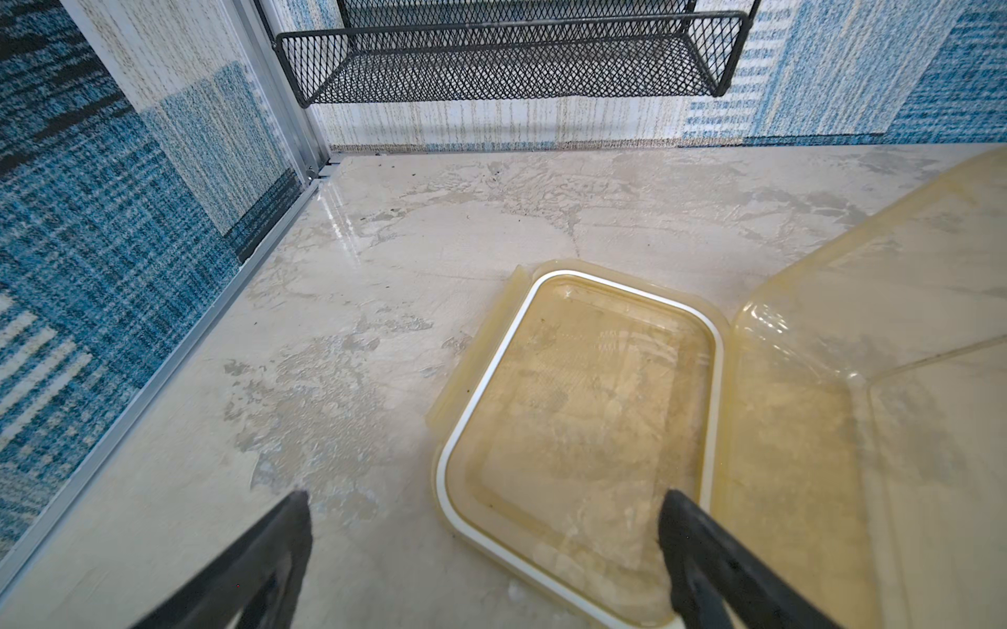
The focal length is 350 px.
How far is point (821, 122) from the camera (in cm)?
35.8
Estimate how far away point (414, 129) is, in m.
0.420
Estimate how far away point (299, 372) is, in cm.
22.0
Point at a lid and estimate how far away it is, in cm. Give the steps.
Pixel: (585, 426)
Opposite edges: (534, 584), (629, 278)
Size in the image = sqrt((629 - 534)^2 + (584 - 278)^2) = 320 px
Actual size ≈ 17.9 cm
Depth = focal length * actual size / size in the image = 350 * 17.9 / 320 = 19.6 cm
